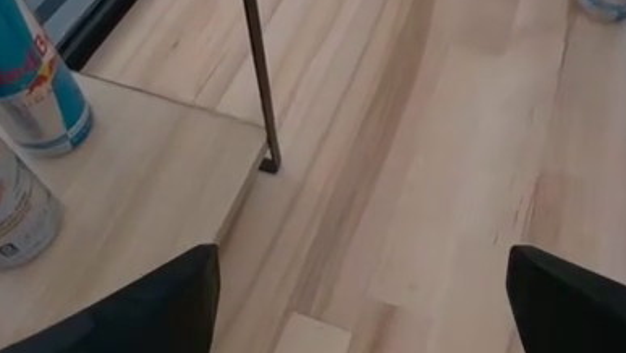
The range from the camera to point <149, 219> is 327 mm.
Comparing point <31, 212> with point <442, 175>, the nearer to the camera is point <31, 212>.
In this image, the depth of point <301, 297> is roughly 343 mm.
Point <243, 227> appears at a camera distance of 372 mm.
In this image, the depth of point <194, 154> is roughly 351 mm.
